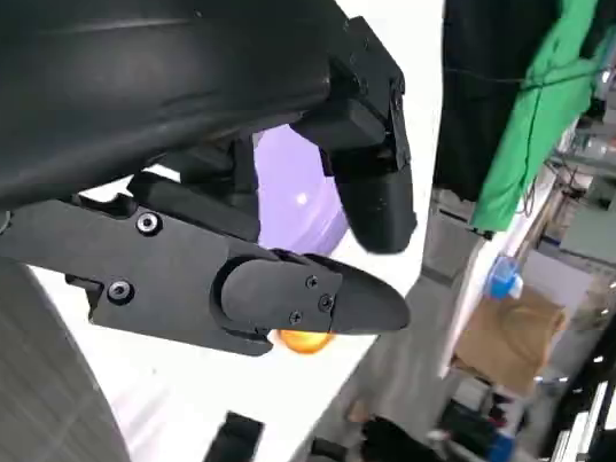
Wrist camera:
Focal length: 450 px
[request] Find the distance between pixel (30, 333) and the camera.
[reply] About 112.7 centimetres from the camera.
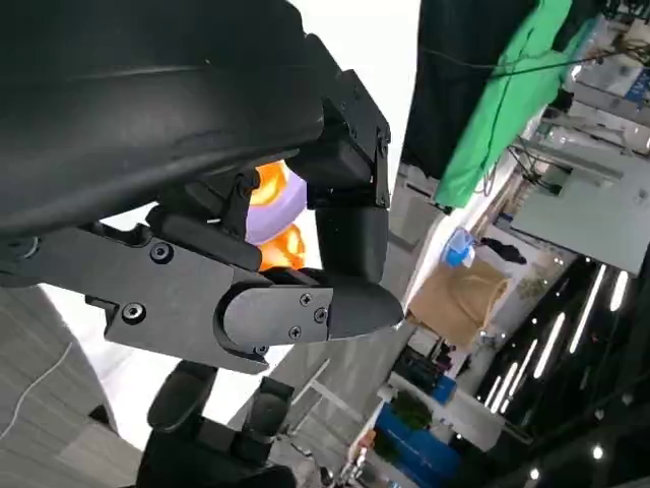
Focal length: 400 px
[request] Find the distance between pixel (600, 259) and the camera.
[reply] About 111.7 centimetres from the camera.
